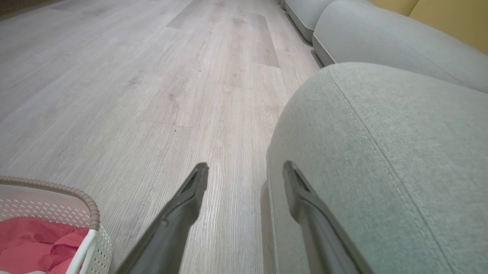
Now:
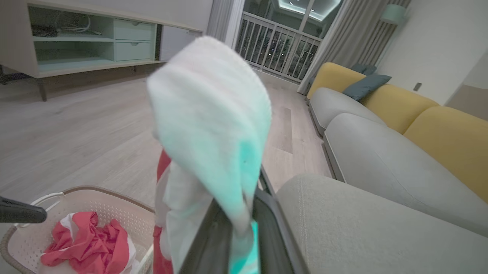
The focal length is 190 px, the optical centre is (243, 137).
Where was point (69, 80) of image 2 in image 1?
out of view
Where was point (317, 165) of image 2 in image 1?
[311, 75]
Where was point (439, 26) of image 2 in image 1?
out of view
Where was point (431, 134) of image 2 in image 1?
[441, 9]
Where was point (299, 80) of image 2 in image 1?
out of view
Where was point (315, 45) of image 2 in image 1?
out of view
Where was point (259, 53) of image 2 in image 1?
out of view
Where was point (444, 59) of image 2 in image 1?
out of view
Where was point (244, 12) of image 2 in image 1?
out of view
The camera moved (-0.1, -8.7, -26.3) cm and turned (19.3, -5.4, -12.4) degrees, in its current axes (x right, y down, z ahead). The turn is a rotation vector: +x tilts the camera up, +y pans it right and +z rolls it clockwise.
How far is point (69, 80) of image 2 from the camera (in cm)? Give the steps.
Match in image 1: out of view, so can't triangulate
Depth by eye ≈ 138.5 cm
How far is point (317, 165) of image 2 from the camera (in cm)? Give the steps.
Match in image 1: (311, 75)
Lens distortion: small
Corrected for the turn = (311, 75) rotated by (-19.3, 5.4, 12.4) degrees = (334, 157)
Parallax in x = 334 − 317 = 17 px
Pixels from centre = 334 − 243 = 91 px
Depth = (focal length × move right − pixels from centre × move ahead) ÷ parallax = (190 × (-0.1) − 91 × (-26.3)) ÷ 17 = (-19 − (-2393.3)) ÷ 17 = 2374.3 ÷ 17 = 139.7 cm
